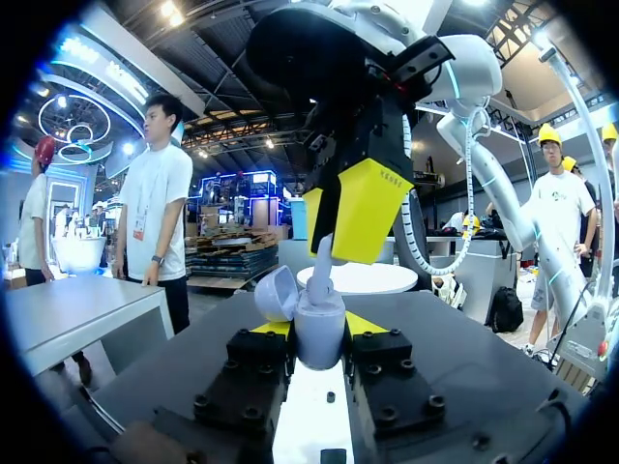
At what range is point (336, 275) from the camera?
3.347 feet

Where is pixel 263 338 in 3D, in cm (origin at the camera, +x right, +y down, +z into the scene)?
(-2.4, 4.4, 7.8)

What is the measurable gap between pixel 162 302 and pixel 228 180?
6280 millimetres

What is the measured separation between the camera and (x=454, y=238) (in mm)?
2246

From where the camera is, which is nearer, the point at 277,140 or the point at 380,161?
the point at 380,161

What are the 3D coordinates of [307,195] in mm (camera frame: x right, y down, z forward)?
(-7, -23, 115)

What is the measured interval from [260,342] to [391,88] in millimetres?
134

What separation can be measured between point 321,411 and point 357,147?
257mm

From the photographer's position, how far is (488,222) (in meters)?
1.614

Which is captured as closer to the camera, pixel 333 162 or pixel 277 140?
pixel 333 162

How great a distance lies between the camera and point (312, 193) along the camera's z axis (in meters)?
0.108

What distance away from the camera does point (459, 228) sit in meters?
2.527

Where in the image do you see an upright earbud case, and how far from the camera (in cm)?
[319,344], 8.6 cm

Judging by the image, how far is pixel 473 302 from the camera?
5.076 ft

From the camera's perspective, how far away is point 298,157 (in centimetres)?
615.4

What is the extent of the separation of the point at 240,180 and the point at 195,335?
6347 millimetres

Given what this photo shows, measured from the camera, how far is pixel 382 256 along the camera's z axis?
4.672 feet

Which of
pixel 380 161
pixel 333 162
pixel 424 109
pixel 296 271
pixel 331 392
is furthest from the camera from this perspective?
pixel 424 109
